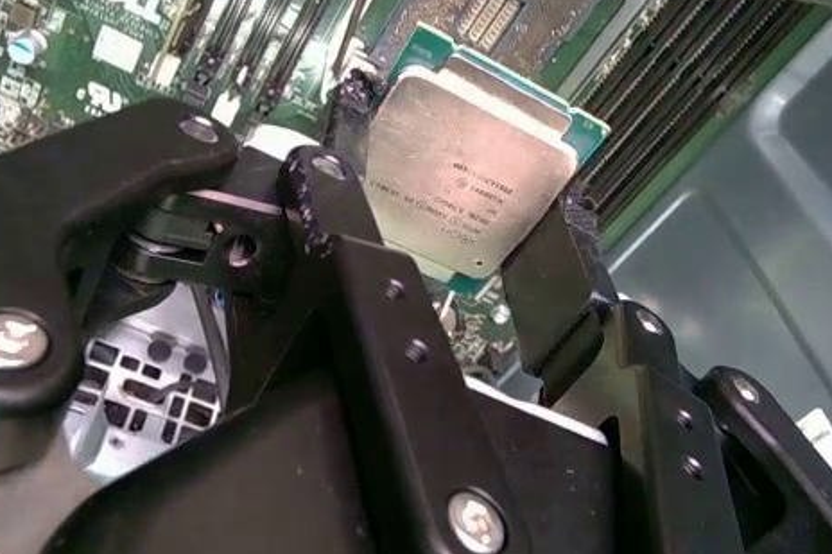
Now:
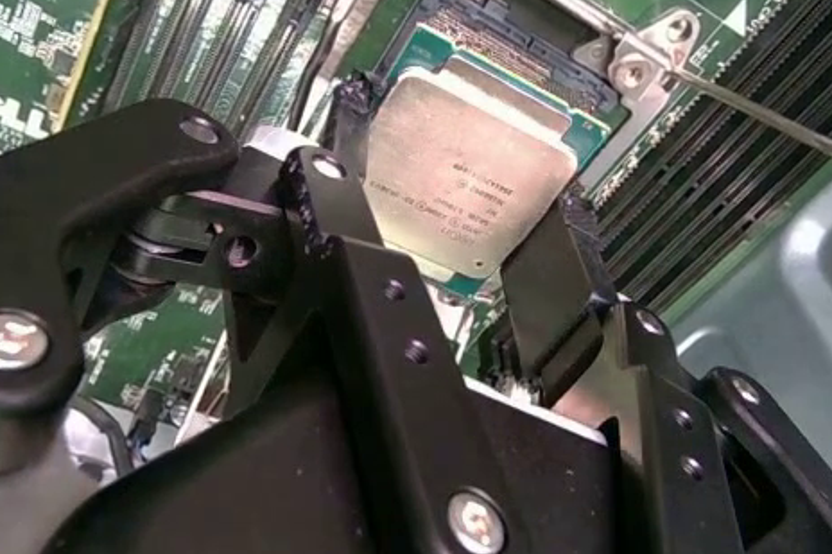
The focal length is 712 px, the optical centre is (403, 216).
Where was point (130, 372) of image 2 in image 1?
hidden
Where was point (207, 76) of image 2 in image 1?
out of view
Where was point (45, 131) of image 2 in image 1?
[159, 15]
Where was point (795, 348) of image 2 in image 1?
[758, 190]
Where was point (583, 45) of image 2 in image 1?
out of view
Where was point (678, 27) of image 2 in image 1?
out of view
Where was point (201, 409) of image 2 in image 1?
hidden
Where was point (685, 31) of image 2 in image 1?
out of view
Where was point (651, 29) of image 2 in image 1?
out of view
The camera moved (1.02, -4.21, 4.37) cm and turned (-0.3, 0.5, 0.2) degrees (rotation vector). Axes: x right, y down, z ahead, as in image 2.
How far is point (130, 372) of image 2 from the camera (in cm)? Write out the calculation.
Same point in image 1: hidden, so can't triangulate
Depth by eye ≈ 22.3 cm
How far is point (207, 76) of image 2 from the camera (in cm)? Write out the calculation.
Same point in image 1: out of view, so can't triangulate
Depth by eye ≈ 16.2 cm
